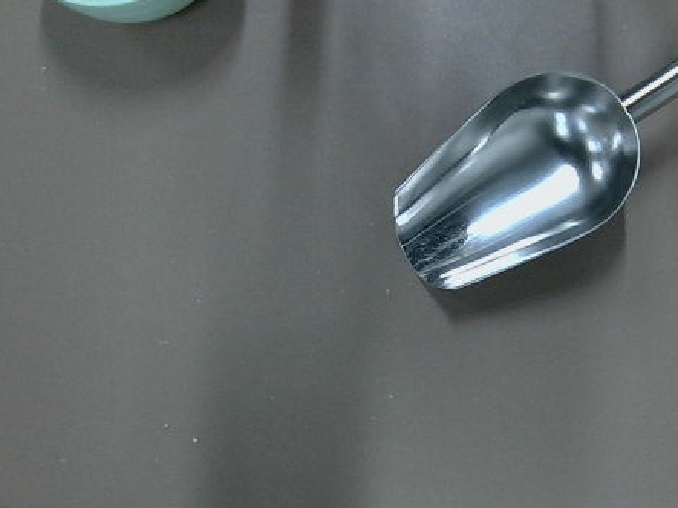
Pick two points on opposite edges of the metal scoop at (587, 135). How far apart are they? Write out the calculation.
Real span ≈ 8.3 cm
Edge pixels: (557, 74), (622, 204)
Span in pixels = √((622 - 557)² + (204 - 74)²) = 145 px
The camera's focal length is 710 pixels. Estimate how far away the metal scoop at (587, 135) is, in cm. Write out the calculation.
Distance = focal length × real span / span in pixels = 710 × 8.3 / 145 = 40.6 cm
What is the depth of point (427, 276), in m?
0.415
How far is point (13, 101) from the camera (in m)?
0.454
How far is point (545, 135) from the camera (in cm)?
40.6
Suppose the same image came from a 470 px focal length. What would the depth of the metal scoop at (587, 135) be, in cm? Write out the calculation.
Distance = focal length × real span / span in pixels = 470 × 8.3 / 145 = 26.9 cm
